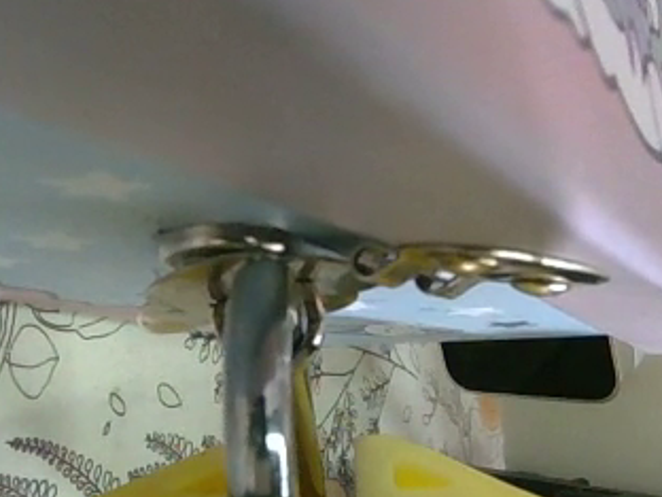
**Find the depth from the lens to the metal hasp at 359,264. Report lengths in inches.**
2.7 inches

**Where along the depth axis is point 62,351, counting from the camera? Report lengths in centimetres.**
11.8 centimetres

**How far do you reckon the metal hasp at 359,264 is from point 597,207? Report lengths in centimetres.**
1.9 centimetres

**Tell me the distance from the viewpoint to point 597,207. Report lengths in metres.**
0.063 metres

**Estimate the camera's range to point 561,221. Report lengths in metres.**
0.062 metres

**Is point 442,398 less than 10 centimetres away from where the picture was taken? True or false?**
false

